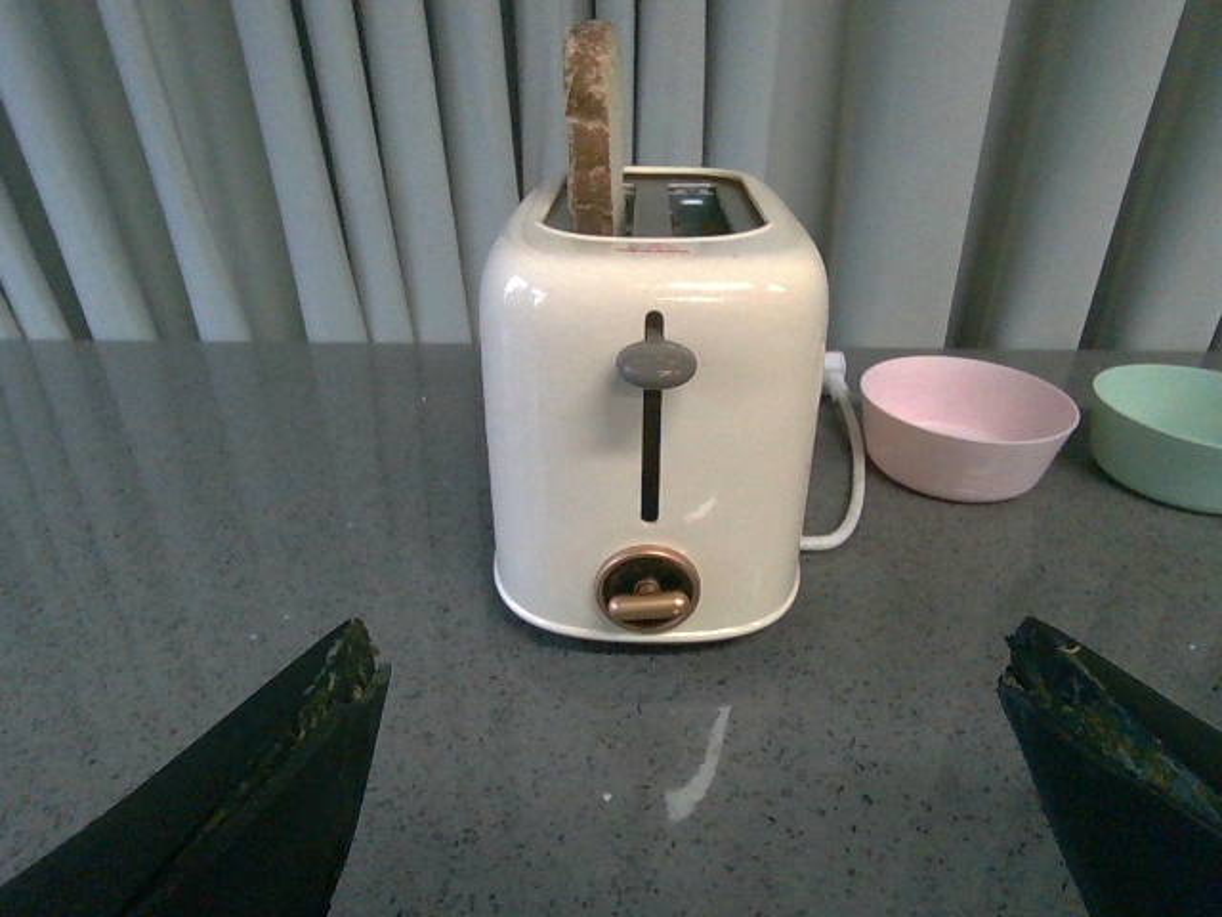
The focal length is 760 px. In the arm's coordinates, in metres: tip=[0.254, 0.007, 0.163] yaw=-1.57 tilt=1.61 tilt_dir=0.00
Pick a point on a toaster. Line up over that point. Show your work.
Toaster: pixel (652, 354)
Spot straight below the gripper: below the picture
Error right in the picture ~ 0.004 m
Error up in the picture ~ 0.130 m
Picture right, in the arm's axes = (cos(yaw), sin(yaw)) = (cos(-1.57), sin(-1.57)) = (0.001, -1.000)
Picture up, in the arm's axes = (-sin(yaw), cos(yaw)) = (1.000, 0.001)
Move = error right * picture right + error up * picture up = 0.004 * (0.001, -1.000) + 0.130 * (1.000, 0.001) = (0.130, -0.004) m
Goal = tip + move = (0.254, 0.007) + (0.130, -0.004) = (0.384, 0.003) m
Distance to move = sqrt(0.130**2 + (-0.004)**2) = 0.130 m
Already lined up (within 0.02 m)? 0.130 >= 0.02, so no
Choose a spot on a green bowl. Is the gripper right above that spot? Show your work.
Green bowl: pixel (1142, 453)
Spot straight below the gripper: below the picture
Error right in the picture ~ 0.282 m
Error up in the picture ~ 0.281 m
Picture right, in the arm's axes = (cos(yaw), sin(yaw)) = (cos(-1.57), sin(-1.57)) = (0.001, -1.000)
Picture up, in the arm's axes = (-sin(yaw), cos(yaw)) = (1.000, 0.001)
Move = error right * picture right + error up * picture up = 0.282 * (0.001, -1.000) + 0.281 * (1.000, 0.001) = (0.281, -0.282) m
Goal = tip + move = (0.254, 0.007) + (0.281, -0.282) = (0.535, -0.275) m
Distance to move = sqrt(0.281**2 + (-0.282)**2) = 0.398 m
Lined up (within 0.02 m)? 0.398 >= 0.02, so no
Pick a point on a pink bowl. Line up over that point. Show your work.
Pink bowl: pixel (940, 409)
Spot straight below the gripper: below the picture
Error right in the picture ~ 0.208 m
Error up in the picture ~ 0.368 m
Picture right, in the arm's axes = (cos(yaw), sin(yaw)) = (cos(-1.57), sin(-1.57)) = (0.001, -1.000)
Picture up, in the arm's axes = (-sin(yaw), cos(yaw)) = (1.000, 0.001)
Move = error right * picture right + error up * picture up = 0.208 * (0.001, -1.000) + 0.368 * (1.000, 0.001) = (0.368, -0.208) m
Goal = tip + move = (0.254, 0.007) + (0.368, -0.208) = (0.622, -0.201) m
Distance to move = sqrt(0.368**2 + (-0.208)**2) = 0.423 m
Already lined up (within 0.02 m)? 0.423 >= 0.02, so no
